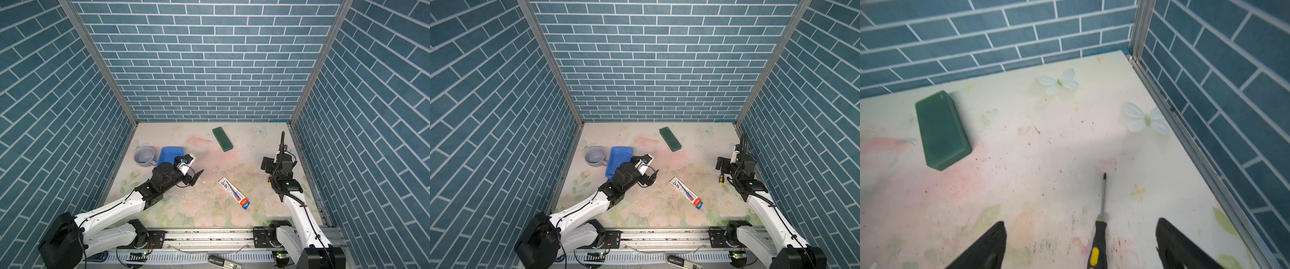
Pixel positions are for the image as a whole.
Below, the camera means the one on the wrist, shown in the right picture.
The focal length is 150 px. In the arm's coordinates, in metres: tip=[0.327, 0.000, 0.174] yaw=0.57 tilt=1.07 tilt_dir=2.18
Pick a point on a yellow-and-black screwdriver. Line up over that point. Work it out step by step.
Yellow-and-black screwdriver: pixel (1100, 235)
Going straight down, the gripper lands at: (1087, 239)
Gap right in the image ≈ 0.018 m
Gap up in the image ≈ 0.004 m
Image right, in the arm's axes = (cos(yaw), sin(yaw)) = (cos(0.57), sin(0.57)) = (0.842, 0.540)
Image up, in the arm's axes = (-sin(yaw), cos(yaw)) = (-0.540, 0.842)
Move = gap right · image right + gap up · image up = 0.018 · (0.842, 0.540) + 0.004 · (-0.540, 0.842) = (0.013, 0.013) m
Goal = tip + move = (0.327, 0.000) + (0.013, 0.013) = (0.340, 0.013) m
Distance to move = √(0.013² + 0.013²) = 0.018 m
Lined up before the move (within 0.02 m)? 0.018 < 0.02, so yes
